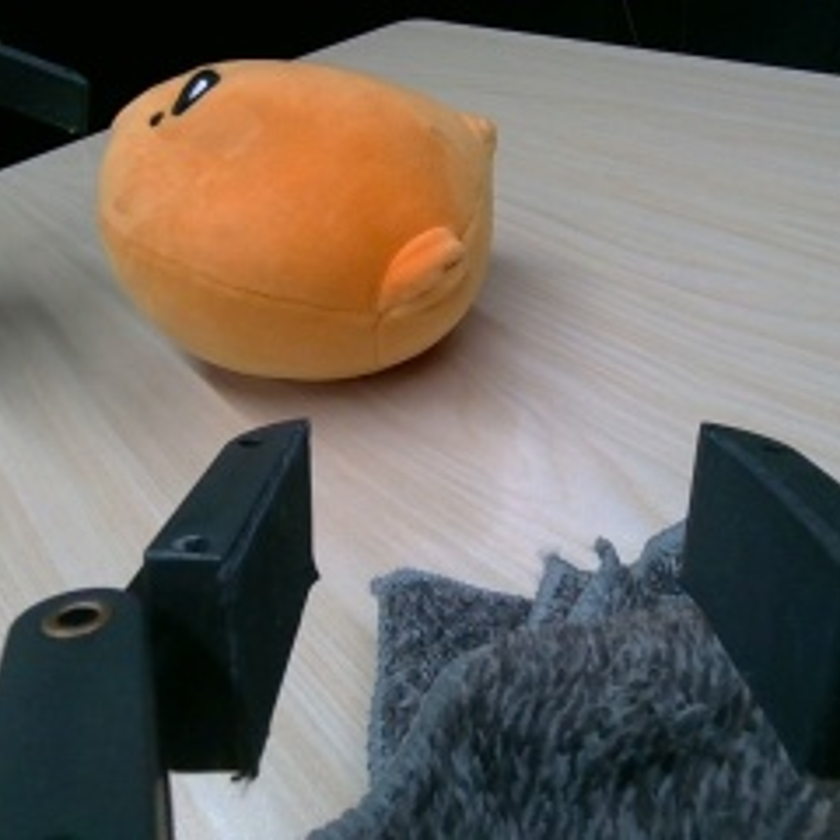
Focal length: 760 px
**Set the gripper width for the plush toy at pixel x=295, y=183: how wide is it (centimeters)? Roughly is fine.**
13 centimeters

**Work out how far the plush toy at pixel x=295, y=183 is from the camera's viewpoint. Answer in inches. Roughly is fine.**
9 inches

